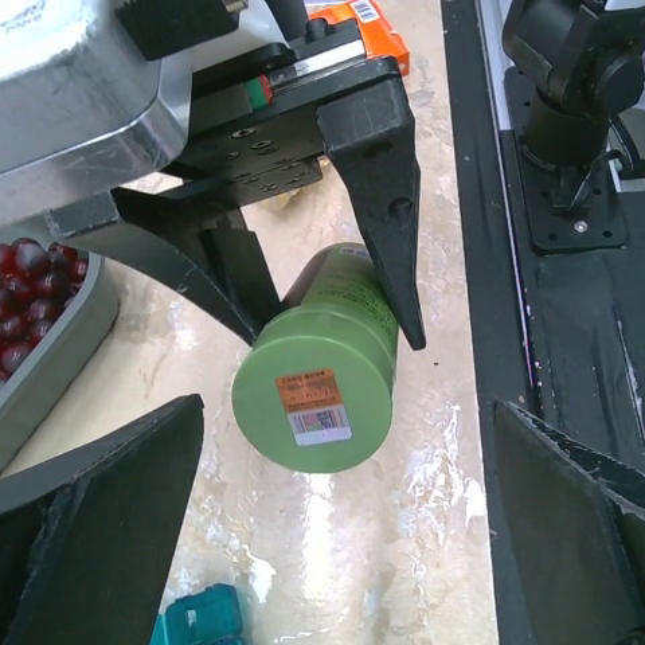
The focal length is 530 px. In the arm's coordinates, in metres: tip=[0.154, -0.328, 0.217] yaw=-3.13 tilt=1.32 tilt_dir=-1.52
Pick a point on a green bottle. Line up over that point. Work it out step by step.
Green bottle: pixel (316, 379)
Where the gripper would land: (351, 425)
Offset right in the image ≈ -0.009 m
Offset up in the image ≈ 0.011 m
Image right, in the arm's axes = (cos(yaw), sin(yaw)) = (cos(-3.13), sin(-3.13)) = (-1.000, -0.012)
Image up, in the arm's axes = (-sin(yaw), cos(yaw)) = (0.012, -1.000)
Move = offset right · image right + offset up · image up = -0.009 · (-1.000, -0.012) + 0.011 · (0.012, -1.000) = (0.009, -0.011) m
Goal = tip + move = (0.154, -0.328) + (0.009, -0.011) = (0.163, -0.339) m
Distance to move = √(0.009² + (-0.011)²) = 0.014 m
Lined up before the move (within 0.02 m)? 0.014 < 0.02, so yes
